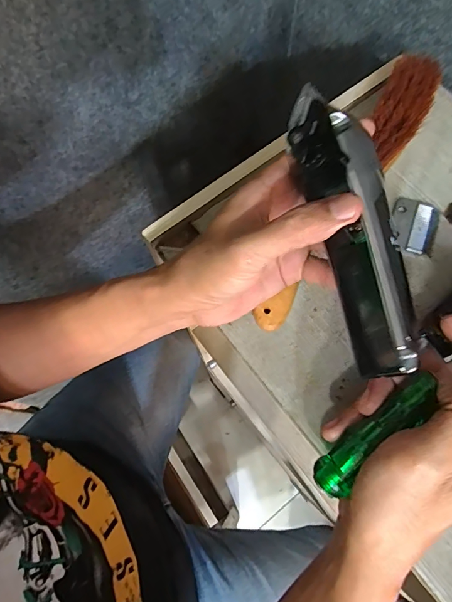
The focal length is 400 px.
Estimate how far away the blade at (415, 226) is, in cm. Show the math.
Endpoints: (415, 199), (415, 255)
Real size ≈ 4.5 cm
Size in pixels = 255 − 199 = 56 px
Distance from the camera = focal length × real size ÷ size in pixels = 400 × 4.5 ÷ 56 = 32.1 cm
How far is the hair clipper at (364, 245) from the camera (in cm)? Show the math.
Endpoints: (309, 82), (383, 376)
Real size ≈ 16.9 cm
Size in pixels = √((383 − 309)² + (376 − 82)²) = 303 px
Distance from the camera = focal length × real size ÷ size in pixels = 400 × 16.9 ÷ 303 = 22.3 cm
